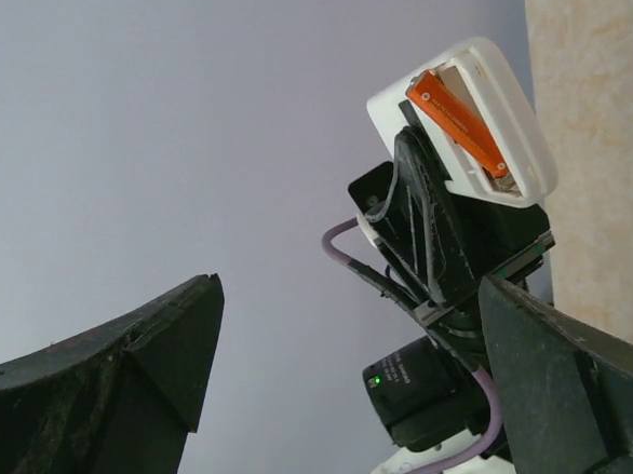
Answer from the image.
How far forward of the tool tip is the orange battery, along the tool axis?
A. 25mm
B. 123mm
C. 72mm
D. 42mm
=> D
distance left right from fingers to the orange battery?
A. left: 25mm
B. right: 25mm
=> B
